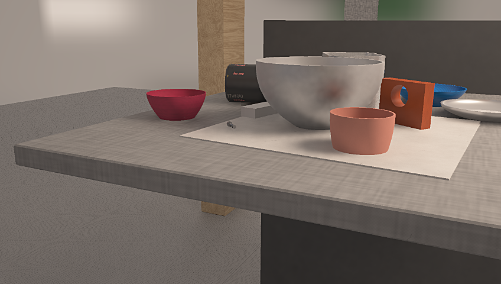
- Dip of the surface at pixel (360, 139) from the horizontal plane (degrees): 82 deg
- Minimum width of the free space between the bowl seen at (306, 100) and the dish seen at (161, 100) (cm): 9.7 cm
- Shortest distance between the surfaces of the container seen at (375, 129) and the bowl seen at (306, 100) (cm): 1.5 cm
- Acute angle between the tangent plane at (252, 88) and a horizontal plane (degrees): 82 deg
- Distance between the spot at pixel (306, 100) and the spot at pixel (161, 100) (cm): 23.6 cm
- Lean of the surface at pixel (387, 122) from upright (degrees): 2 deg
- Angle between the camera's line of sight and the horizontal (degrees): 14 deg
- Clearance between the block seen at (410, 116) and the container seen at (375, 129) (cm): 11.5 cm
